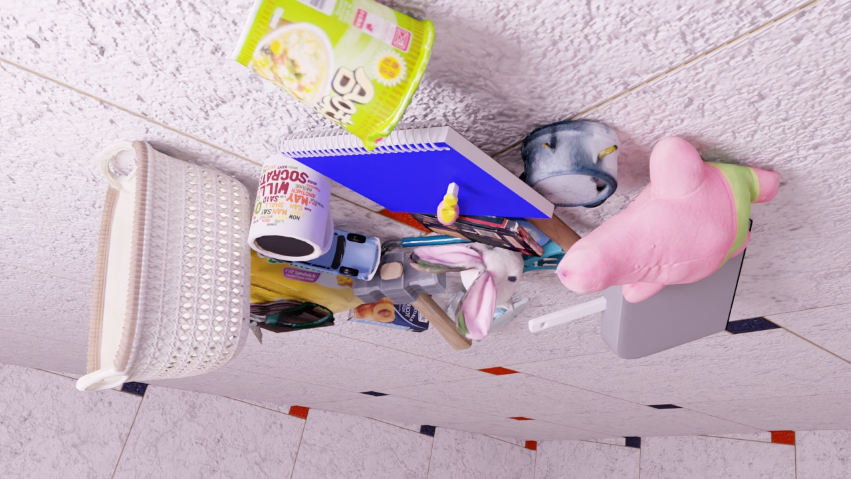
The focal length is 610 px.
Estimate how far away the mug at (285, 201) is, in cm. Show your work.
Edge pixels: (291, 158), (291, 261)
Physical span ~ 11.0 cm
Apparent span = 261 - 158 = 103 px
Distance from the camera = focal length * physical span / apparent span = 610 * 11.0 / 103 = 65.1 cm
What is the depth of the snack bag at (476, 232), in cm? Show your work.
Edge pixels: (410, 214), (541, 246)
Physical span ~ 14.9 cm
Apparent span = sqrt((541 - 410)**2 + (246 - 214)**2) = 135 px
Distance from the camera = focal length * physical span / apparent span = 610 * 14.9 / 135 = 67.3 cm
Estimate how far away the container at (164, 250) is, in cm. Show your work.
Edge pixels: (140, 140), (115, 387)
Physical span ~ 26.1 cm
Apparent span = sqrt((140 - 115)**2 + (387 - 140)**2) = 248 px
Distance from the camera = focal length * physical span / apparent span = 610 * 26.1 / 248 = 64.2 cm
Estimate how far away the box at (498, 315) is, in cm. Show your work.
Edge pixels: (446, 308), (517, 314)
Physical span ~ 12.0 cm
Apparent span = sqrt((517 - 446)**2 + (314 - 308)**2) = 71 px
Distance from the camera = focal length * physical span / apparent span = 610 * 12.0 / 71 = 103.1 cm
